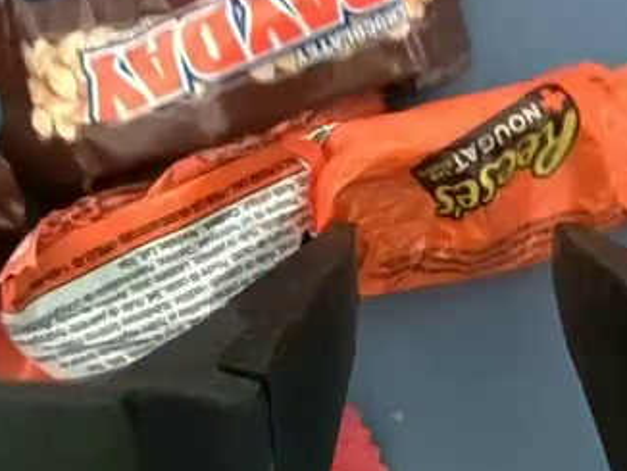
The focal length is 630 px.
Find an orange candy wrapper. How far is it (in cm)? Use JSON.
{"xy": [456, 177], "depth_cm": 10.6}
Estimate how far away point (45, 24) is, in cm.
10.9
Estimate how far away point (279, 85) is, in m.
0.107
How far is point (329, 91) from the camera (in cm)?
10.9
